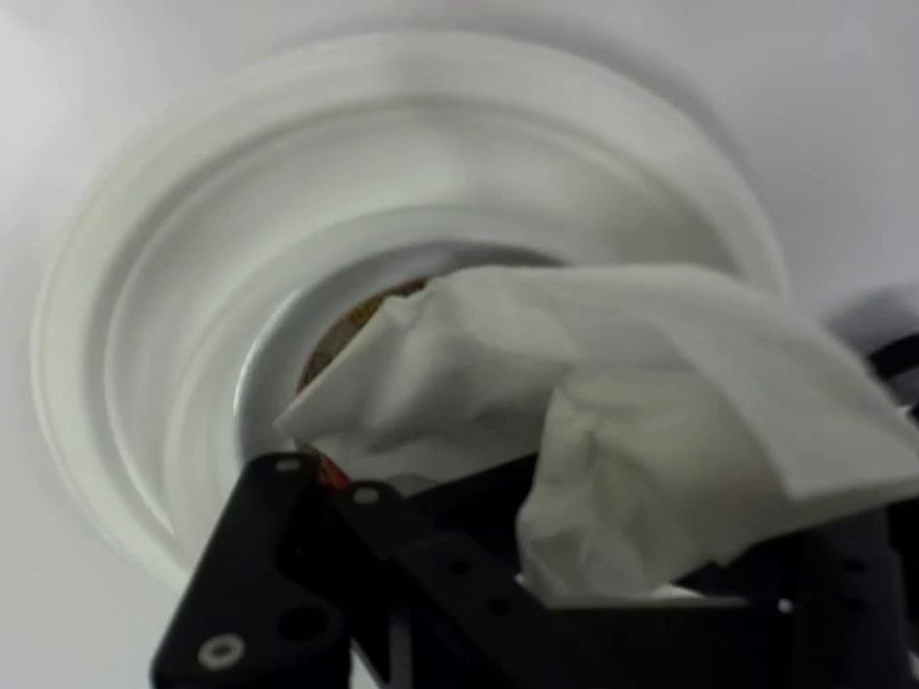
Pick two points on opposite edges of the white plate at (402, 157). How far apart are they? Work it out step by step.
True size: about 14.0 cm
Edge pixels: (39, 413), (669, 106)
Size in the image = sqrt((669 - 39)^2 + (413 - 106)^2) = 701 px
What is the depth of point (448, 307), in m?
0.14
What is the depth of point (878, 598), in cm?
8.4
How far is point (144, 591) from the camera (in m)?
0.19
